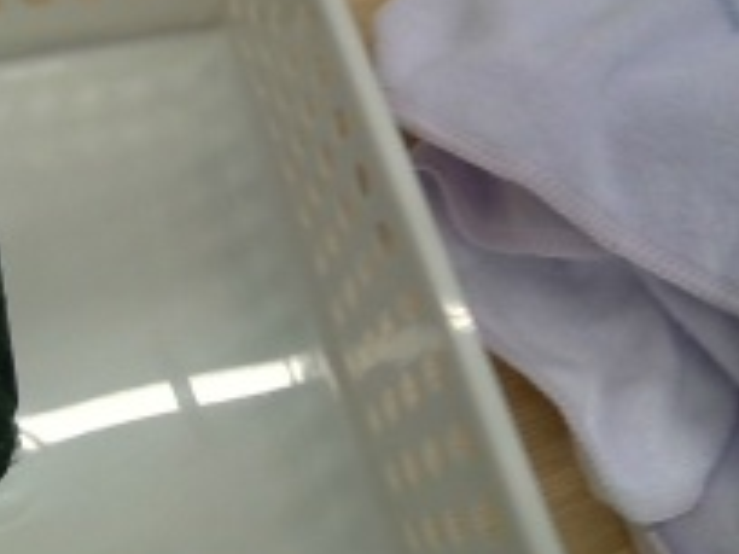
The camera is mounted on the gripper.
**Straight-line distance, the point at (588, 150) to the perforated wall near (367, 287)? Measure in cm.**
7.3 cm

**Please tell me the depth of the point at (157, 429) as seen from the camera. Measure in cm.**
21.5 cm

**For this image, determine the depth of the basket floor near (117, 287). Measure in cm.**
22.7 cm

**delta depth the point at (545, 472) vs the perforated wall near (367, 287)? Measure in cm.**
4.1 cm

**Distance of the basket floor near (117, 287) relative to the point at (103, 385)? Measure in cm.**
2.9 cm

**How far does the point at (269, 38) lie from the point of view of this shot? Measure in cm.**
22.1 cm

